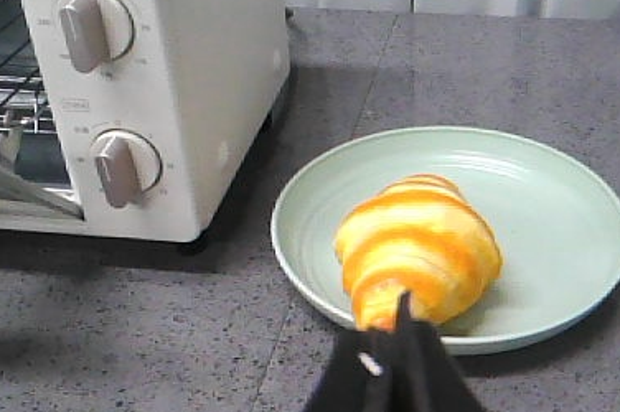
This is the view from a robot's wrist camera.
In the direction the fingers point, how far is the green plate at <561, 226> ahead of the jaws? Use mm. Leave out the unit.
331
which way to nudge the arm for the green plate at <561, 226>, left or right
right
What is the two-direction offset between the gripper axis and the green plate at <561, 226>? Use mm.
right: 103; down: 126
